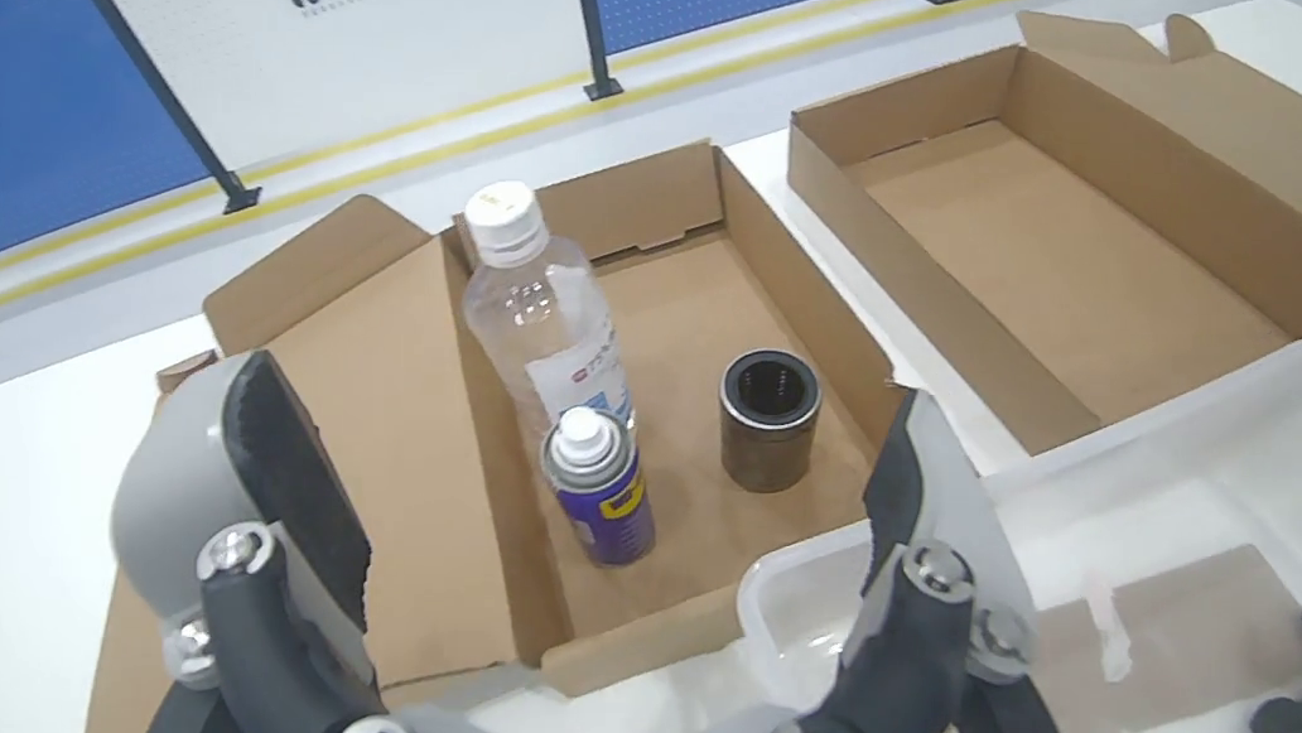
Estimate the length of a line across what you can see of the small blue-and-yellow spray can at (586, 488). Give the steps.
True span ≈ 4.1 cm
Opposite edges: (556, 495), (642, 478)
Span in pixels = √((642 - 556)² + (495 - 478)²) = 88 px
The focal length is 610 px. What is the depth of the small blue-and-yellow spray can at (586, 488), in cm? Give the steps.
Depth = focal length × true span / span in pixels = 610 × 4.1 / 88 = 28.4 cm
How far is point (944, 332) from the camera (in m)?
0.37
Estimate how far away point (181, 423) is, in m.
0.10
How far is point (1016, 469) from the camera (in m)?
0.23
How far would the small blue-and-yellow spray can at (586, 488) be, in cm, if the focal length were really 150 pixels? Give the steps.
Depth = focal length × true span / span in pixels = 150 × 4.1 / 88 = 7.0 cm
